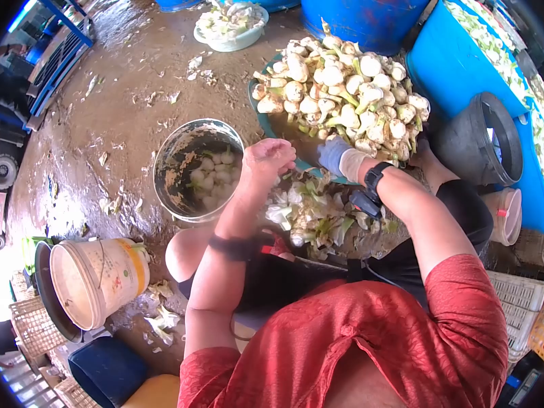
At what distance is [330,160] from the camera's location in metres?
0.46

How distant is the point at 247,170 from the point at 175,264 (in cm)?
21.4

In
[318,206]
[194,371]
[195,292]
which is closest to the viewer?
[194,371]

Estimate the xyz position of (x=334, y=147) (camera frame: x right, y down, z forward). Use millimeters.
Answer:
(148, -134, 462)

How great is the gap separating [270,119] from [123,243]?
2.175 ft

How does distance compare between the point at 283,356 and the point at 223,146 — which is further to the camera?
the point at 223,146

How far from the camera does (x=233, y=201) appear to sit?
29.9 cm

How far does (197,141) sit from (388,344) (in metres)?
0.64

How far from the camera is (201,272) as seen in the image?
294 mm

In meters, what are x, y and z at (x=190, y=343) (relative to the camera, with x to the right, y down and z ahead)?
(-0.117, 0.198, 0.230)

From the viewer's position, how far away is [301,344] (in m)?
0.21

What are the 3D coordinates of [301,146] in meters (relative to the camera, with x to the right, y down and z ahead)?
(0.081, -0.158, 0.554)

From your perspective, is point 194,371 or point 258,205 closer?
point 194,371

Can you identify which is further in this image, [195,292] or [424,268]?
[195,292]

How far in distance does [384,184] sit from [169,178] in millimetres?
531

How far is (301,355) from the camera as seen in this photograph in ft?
0.62

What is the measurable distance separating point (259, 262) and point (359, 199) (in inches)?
10.94

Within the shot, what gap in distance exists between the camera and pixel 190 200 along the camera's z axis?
62.6cm

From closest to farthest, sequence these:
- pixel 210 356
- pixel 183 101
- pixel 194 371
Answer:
1. pixel 194 371
2. pixel 210 356
3. pixel 183 101

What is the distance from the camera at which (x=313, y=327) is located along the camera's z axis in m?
0.23

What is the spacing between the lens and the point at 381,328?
0.621ft

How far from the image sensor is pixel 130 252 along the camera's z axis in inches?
24.03

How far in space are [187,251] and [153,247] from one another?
48.9 cm
